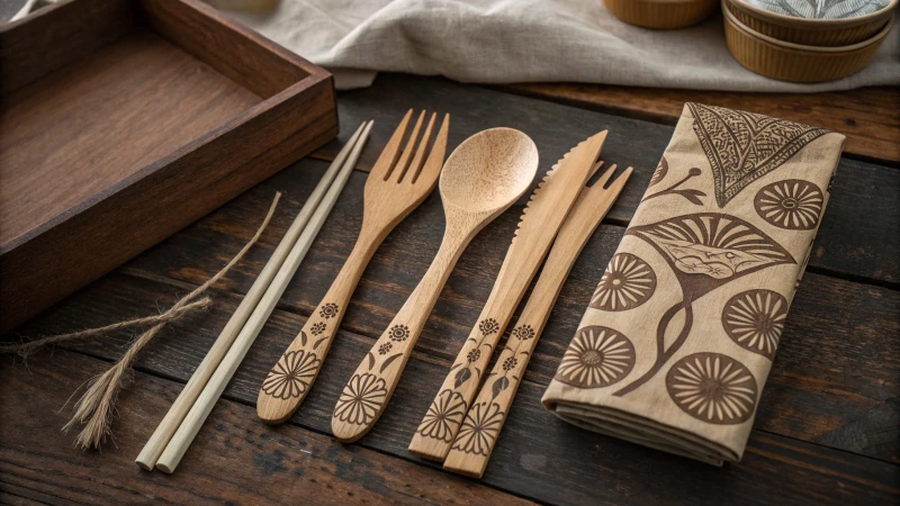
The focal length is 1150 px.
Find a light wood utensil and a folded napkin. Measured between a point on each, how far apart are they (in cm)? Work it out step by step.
Light wood utensil: pixel (258, 314), depth ≈ 56.5 cm
Folded napkin: pixel (701, 286), depth ≈ 52.4 cm
Difference in the image plane ≈ 20.9 cm
Depth difference = 56.5 − 52.4 = 4.1 cm
Total distance = √(difference in the image plane² + depth difference²) = √(20.9² + 4.1²) = 21.3 cm
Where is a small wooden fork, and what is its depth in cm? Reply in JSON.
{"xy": [378, 222], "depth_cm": 59.8}
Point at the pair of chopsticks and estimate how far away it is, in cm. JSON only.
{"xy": [250, 317], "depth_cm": 56.6}
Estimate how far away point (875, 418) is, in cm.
51.6
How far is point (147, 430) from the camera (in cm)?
53.0
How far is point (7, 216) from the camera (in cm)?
61.7
